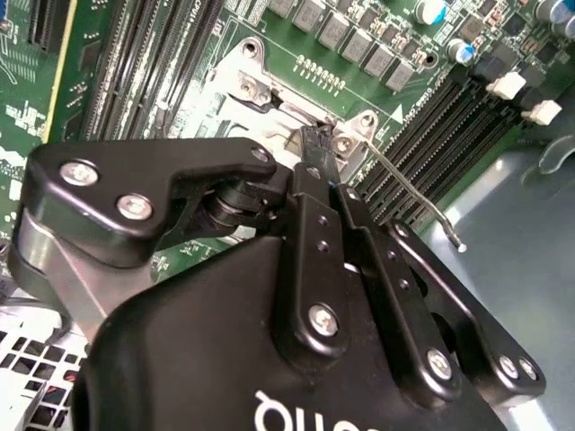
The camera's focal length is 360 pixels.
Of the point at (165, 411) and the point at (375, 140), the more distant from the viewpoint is the point at (375, 140).
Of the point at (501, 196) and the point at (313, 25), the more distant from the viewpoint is the point at (501, 196).
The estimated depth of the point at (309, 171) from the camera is 13.3 cm.
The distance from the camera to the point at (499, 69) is 12.3 cm.
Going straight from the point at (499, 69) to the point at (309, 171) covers 7.5 cm.
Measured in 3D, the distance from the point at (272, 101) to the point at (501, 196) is 11.0 cm.
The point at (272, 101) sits 14.5 cm from the camera.
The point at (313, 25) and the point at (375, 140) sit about 5.5 cm from each other.
